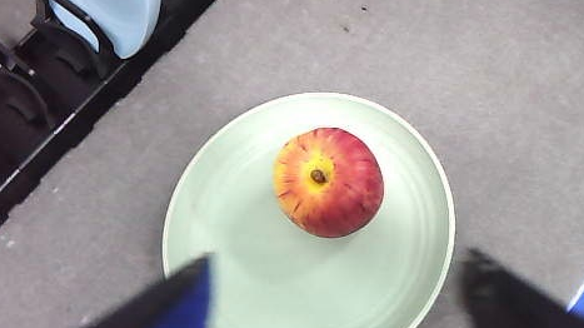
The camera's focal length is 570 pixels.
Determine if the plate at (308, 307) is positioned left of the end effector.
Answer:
Yes
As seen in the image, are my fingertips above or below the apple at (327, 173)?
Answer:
The fingertips appear below the apple at (327, 173) in the image.
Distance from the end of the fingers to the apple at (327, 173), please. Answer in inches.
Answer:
Close to 9.4 inches.
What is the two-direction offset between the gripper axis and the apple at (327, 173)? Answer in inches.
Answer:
To line the gripper up with the apple at (327, 173) in its own frame, it should move 0.3 inches to the left and 2.7 inches down.
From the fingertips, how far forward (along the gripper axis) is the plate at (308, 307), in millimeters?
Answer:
About 210 millimeters, forward only.
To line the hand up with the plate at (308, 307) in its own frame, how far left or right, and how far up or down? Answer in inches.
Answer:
Go 0.8 inches to the left and 6.3 inches down.
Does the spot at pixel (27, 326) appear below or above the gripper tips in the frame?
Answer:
In the frame, the spot at pixel (27, 326) is below the gripper tips.
